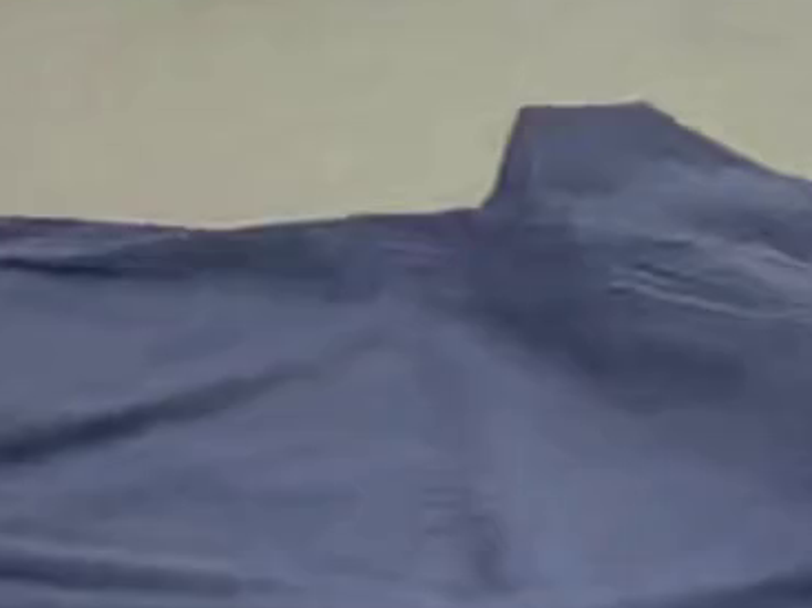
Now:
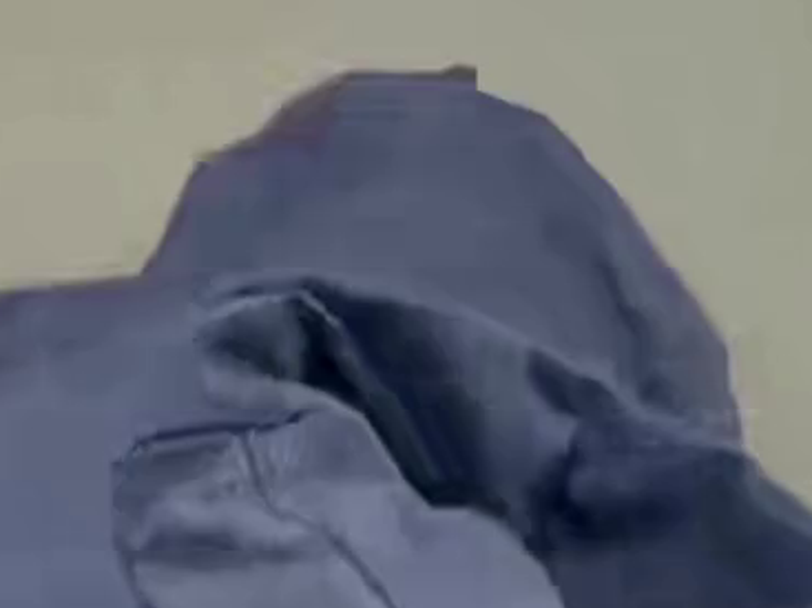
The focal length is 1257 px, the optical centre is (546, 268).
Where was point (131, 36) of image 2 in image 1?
[321, 114]
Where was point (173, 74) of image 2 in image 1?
[377, 149]
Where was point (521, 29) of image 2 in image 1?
[720, 132]
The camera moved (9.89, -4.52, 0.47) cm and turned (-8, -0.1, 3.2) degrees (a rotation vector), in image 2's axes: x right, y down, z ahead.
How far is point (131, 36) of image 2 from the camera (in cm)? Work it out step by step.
In image 1: (321, 114)
Lens distortion: too large to triangulate
Estimated depth ~ 66.9 cm
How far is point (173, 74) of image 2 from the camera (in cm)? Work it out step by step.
In image 1: (377, 149)
Lens distortion: too large to triangulate
Estimated depth ~ 62.0 cm
